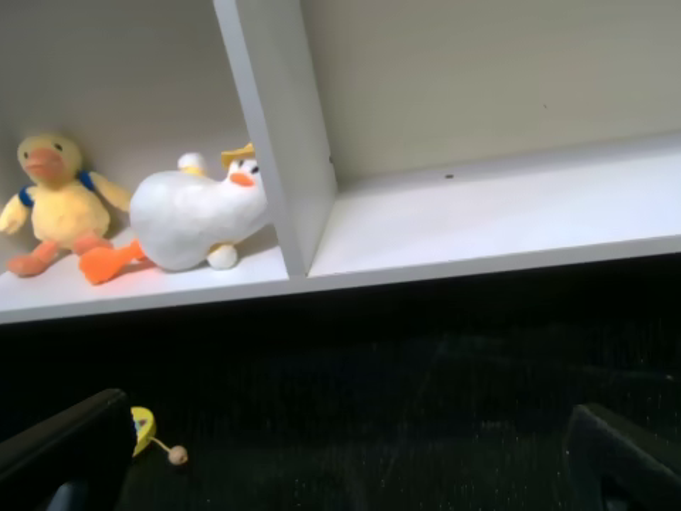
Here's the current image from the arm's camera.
In gripper-forward terms, how far away is the yellow duck plush near x=53, y=202 from the tips? Around 0.318 m forward.
In gripper-forward terms, how far away is the white goose plush near x=195, y=213 from the tips? Around 0.237 m forward.
sideways move needed to align with the white goose plush near x=195, y=213? Should be 0.121 m left.
What's the lateral misalignment of the yellow duck plush near x=53, y=202 relative to the jaws? 0.282 m left, more or less.
